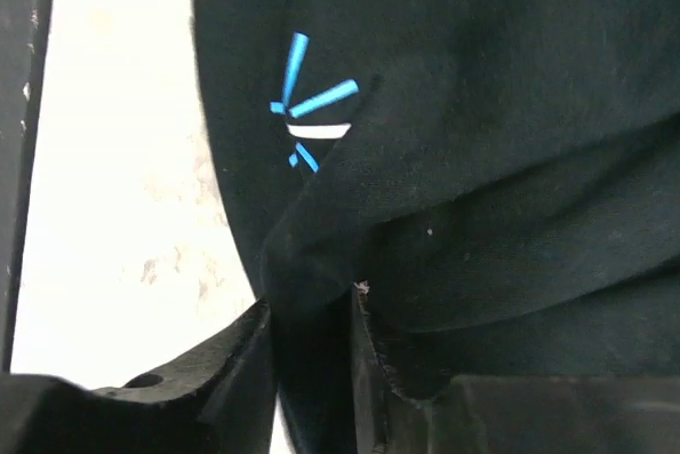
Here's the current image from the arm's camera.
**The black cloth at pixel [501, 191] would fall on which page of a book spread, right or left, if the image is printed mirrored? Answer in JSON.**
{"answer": "left"}

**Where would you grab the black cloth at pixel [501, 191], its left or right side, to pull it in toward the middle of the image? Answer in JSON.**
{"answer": "left"}

